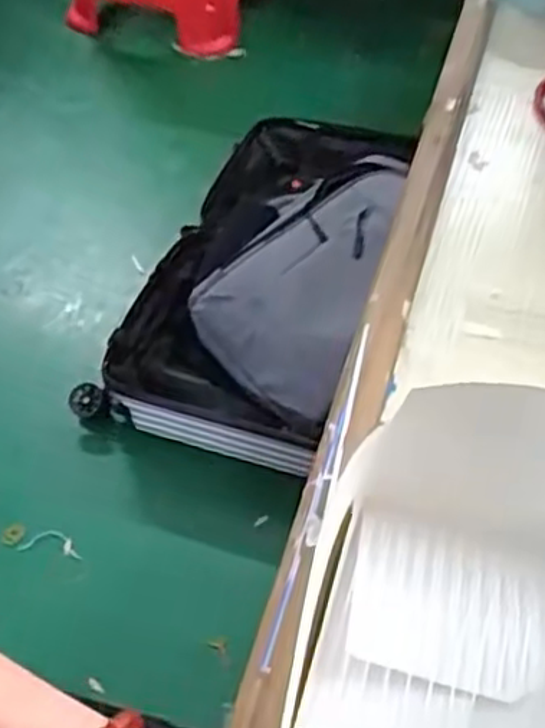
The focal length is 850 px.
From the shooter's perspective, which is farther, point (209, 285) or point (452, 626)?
point (209, 285)

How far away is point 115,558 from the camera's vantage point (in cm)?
119.0

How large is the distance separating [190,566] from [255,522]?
0.11 m

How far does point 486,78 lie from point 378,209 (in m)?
0.56

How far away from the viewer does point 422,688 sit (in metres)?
0.37

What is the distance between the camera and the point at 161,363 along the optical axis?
131.5 cm

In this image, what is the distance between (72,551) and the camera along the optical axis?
1.14m

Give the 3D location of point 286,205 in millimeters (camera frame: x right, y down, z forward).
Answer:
(23, -244, 1338)

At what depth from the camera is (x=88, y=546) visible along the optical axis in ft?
3.97

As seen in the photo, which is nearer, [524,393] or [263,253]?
[524,393]

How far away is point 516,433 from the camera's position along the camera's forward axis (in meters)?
0.37

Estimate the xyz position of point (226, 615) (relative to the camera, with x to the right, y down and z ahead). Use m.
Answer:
(-0.062, 0.337, 1.112)

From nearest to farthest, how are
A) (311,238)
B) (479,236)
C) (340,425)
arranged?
(340,425) → (479,236) → (311,238)

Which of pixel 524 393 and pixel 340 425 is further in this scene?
pixel 340 425

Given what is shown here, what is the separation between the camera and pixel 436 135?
0.65 meters

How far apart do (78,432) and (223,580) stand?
347 millimetres

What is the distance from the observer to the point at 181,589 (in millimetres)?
1142

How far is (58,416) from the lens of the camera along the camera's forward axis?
135.5 centimetres

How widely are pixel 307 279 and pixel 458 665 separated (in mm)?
896

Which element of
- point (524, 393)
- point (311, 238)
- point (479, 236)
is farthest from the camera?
point (311, 238)

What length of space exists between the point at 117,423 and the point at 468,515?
3.011 ft

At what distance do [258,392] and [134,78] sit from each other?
3.875 ft

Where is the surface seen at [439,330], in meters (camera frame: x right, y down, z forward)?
(0.103, -0.020, 0.525)
